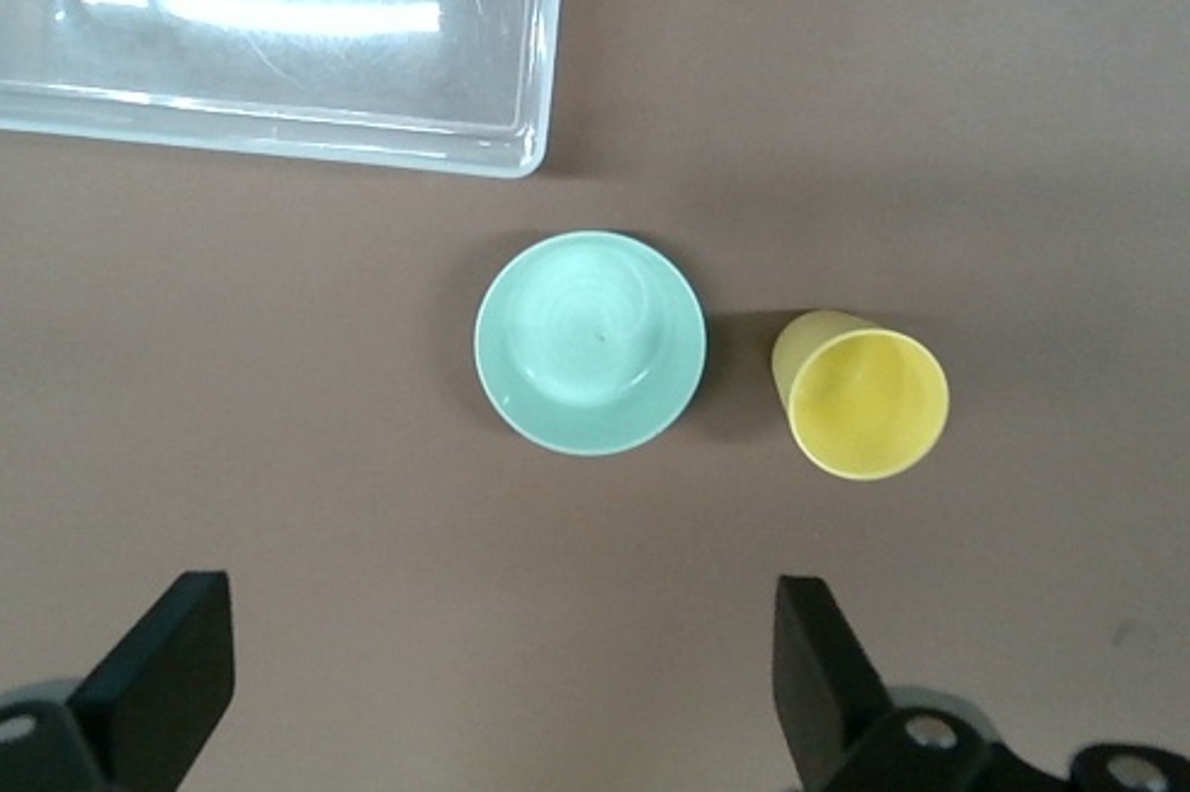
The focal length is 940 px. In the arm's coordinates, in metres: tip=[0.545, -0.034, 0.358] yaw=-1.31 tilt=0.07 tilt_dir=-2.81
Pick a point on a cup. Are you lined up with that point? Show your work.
Cup: at (863, 389)
Spot straight below the gripper: (539, 284)
Offset right in the picture ≈ 0.176 m
Offset up in the picture ≈ -0.059 m
Picture right, in the arm's axes = (cos(yaw), sin(yaw)) = (cos(-1.31), sin(-1.31)) = (0.258, -0.966)
Picture up, in the arm's axes = (-sin(yaw), cos(yaw)) = (0.966, 0.258)
Move = offset right * picture right + offset up * picture up = 0.176 * (0.258, -0.966) + (-0.059) * (0.966, 0.258) = (-0.012, -0.185) m
Target = tip + move = (0.545, -0.034) + (-0.012, -0.185) = (0.533, -0.219) m
Length of the move = sqrt((-0.012)^2 + (-0.185)^2) = 0.185 m
Lined up (within 0.02 m)? 0.185 >= 0.02, so no
